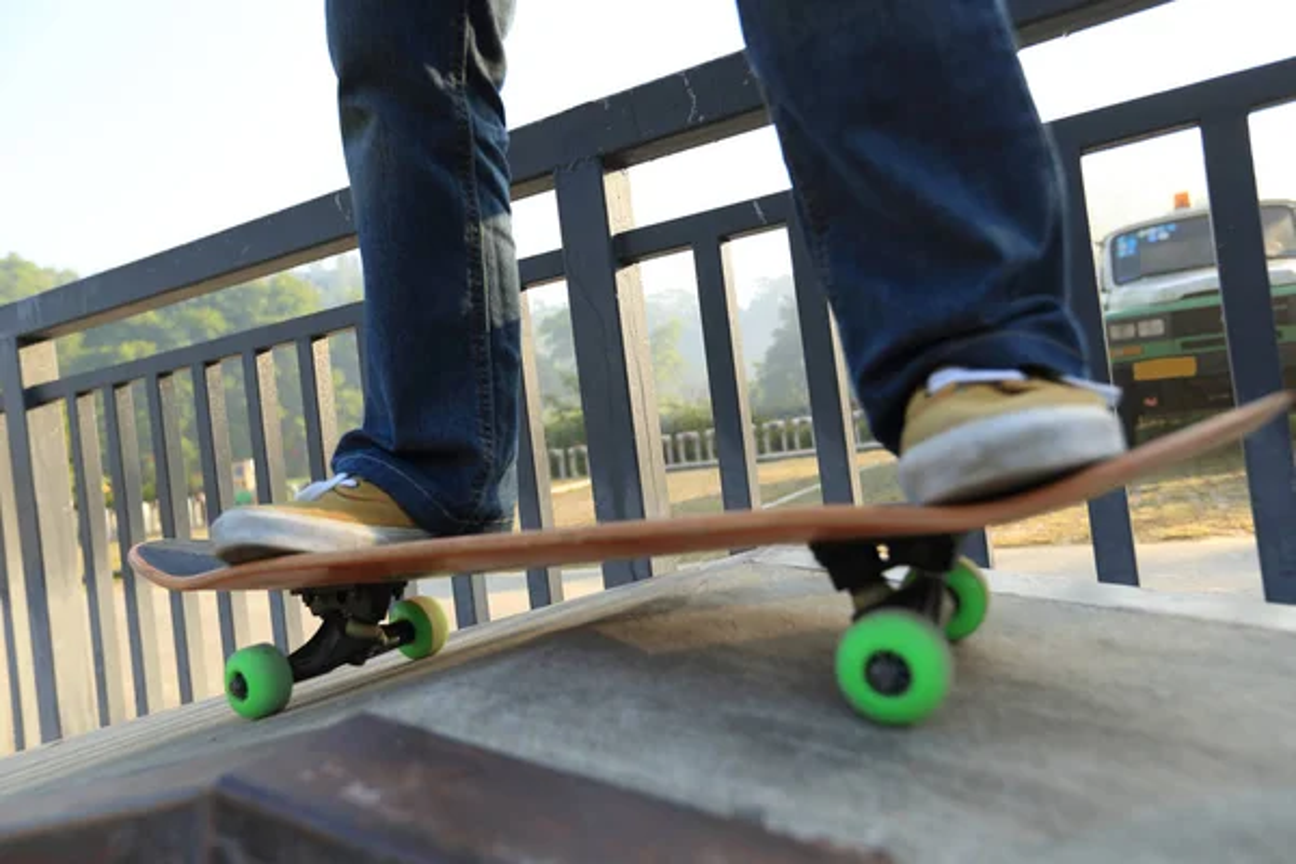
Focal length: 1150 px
distance from camera to the jeans cuff at pixel x=415, y=495 - 94.0 centimetres
length (the skateboard) - 72.1 centimetres
the beige sneaker at pixel x=1003, y=433 depth from viewpoint - 63.8 centimetres
the skateboard z-depth - 69.3 centimetres
